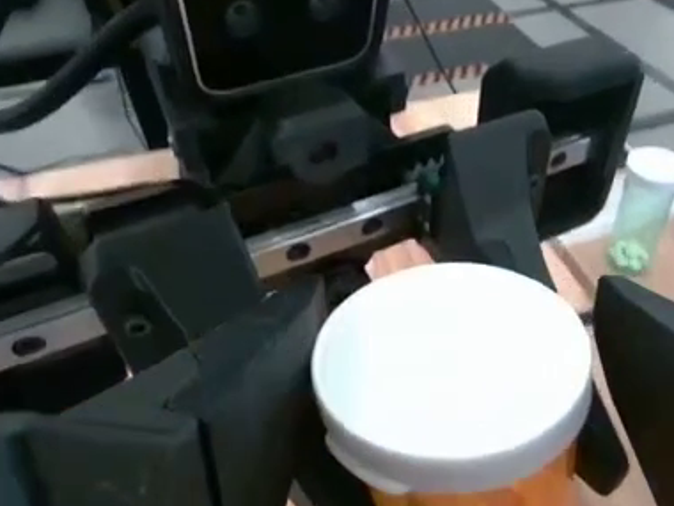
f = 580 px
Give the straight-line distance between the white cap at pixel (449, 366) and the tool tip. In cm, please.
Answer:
Approximately 2.6 cm.
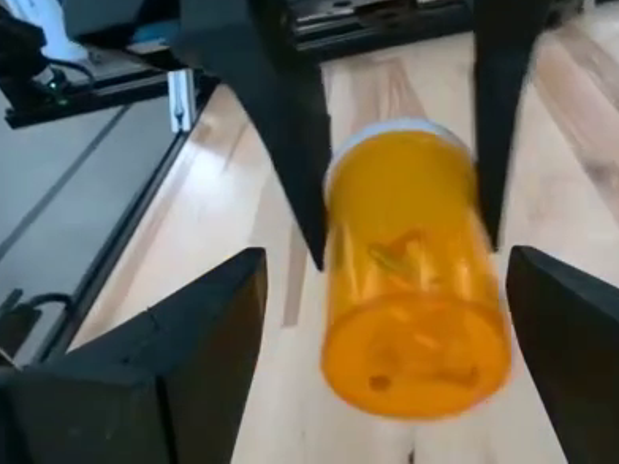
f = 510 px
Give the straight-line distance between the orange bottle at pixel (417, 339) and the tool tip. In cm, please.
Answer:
Approximately 1.6 cm.
